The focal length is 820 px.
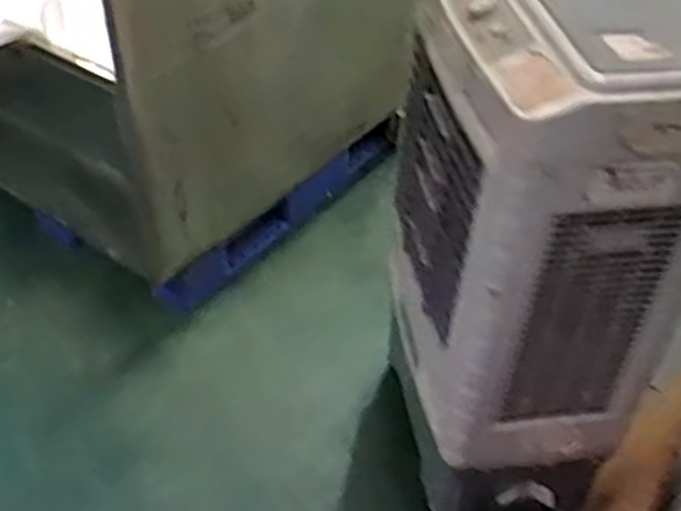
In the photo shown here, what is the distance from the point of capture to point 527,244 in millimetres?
1191

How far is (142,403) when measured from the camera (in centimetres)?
194.7

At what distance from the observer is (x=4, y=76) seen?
1904mm

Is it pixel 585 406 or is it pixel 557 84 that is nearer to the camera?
pixel 557 84

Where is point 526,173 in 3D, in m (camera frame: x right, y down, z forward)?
(0.246, -0.110, 1.089)

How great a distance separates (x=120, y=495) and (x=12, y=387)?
421 mm

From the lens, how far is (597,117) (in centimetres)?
104.0

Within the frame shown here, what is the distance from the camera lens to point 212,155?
2181 millimetres

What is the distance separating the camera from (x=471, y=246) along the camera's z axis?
4.061 ft

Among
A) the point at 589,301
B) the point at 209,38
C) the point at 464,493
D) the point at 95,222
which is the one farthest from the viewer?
the point at 95,222

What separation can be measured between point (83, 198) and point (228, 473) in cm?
81.8

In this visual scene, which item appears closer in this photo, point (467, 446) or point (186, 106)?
point (467, 446)

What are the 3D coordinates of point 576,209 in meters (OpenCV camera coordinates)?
(0.326, -0.063, 1.136)

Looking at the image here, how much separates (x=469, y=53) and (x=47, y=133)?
1.210 metres

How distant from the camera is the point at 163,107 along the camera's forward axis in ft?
6.644

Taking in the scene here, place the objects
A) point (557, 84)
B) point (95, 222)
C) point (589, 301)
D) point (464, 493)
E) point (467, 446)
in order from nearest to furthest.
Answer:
point (557, 84)
point (589, 301)
point (467, 446)
point (464, 493)
point (95, 222)

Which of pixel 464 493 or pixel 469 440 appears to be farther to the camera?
pixel 464 493

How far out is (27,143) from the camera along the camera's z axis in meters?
2.062

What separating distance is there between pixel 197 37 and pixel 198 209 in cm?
47.3

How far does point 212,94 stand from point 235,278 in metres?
0.553

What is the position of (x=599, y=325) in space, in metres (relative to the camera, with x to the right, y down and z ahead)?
(0.441, 0.120, 1.408)

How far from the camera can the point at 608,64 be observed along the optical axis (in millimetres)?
1073

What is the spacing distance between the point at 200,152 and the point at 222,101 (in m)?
0.144
